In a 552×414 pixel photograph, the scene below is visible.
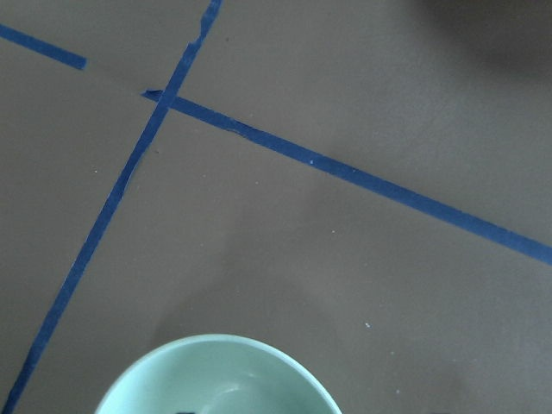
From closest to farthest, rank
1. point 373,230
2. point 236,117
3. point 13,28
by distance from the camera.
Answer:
point 373,230 < point 236,117 < point 13,28

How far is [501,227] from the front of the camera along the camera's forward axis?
0.240 metres

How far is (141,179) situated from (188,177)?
0.108 ft

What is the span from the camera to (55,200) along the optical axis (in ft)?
0.910

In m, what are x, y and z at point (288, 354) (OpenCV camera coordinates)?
(0.007, 0.090, 0.242)

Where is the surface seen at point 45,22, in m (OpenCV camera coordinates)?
(-0.178, -0.140, 0.305)

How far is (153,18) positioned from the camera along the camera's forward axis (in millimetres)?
294

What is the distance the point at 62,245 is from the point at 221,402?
0.485ft

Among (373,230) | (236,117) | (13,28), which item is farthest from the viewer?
(13,28)

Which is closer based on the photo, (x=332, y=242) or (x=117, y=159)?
(x=332, y=242)

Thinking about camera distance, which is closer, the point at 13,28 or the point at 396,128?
the point at 396,128

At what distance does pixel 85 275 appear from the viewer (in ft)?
0.870

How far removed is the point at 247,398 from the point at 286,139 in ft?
0.538

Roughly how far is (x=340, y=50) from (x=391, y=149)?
0.078 m

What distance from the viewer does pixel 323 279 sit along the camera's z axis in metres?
0.247

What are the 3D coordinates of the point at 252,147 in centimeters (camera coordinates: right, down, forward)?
(-1.7, -3.9, 26.7)

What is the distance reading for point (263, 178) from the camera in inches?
10.34

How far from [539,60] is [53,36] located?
0.343 metres

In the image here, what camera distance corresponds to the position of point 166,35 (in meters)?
0.290

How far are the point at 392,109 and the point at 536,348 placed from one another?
0.543 ft

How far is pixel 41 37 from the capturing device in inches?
11.93

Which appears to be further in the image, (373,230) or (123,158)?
(123,158)

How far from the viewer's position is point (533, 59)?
25.5 cm
